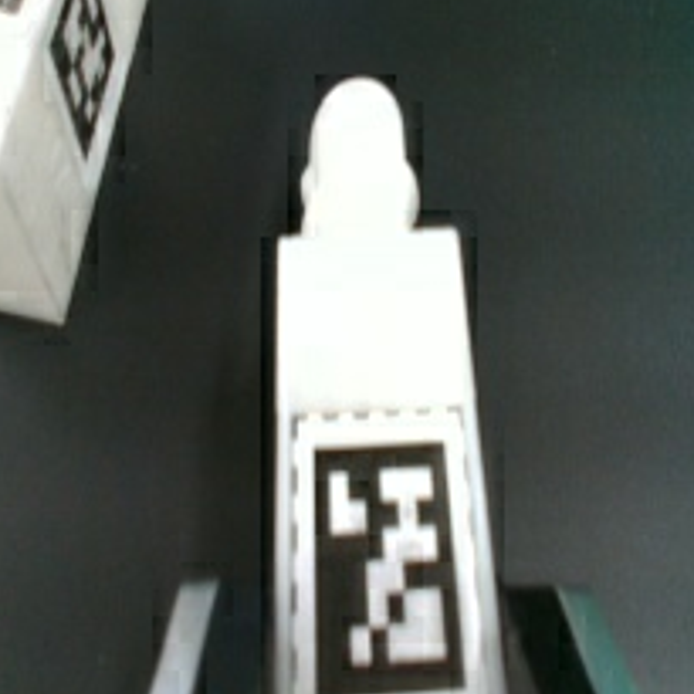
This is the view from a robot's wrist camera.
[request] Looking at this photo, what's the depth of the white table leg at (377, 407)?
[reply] About 82 mm.
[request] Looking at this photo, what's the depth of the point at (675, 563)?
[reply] About 109 mm.
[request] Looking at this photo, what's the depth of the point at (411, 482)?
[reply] About 79 mm.
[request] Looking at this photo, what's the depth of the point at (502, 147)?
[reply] About 139 mm.
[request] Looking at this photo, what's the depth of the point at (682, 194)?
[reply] About 137 mm.
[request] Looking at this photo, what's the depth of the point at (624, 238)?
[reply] About 132 mm.
